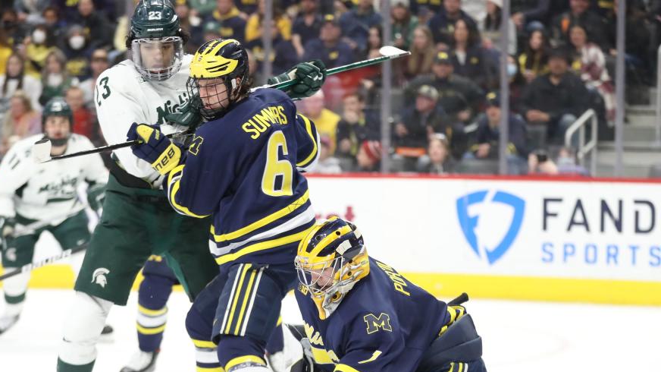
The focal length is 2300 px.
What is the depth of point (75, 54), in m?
16.484
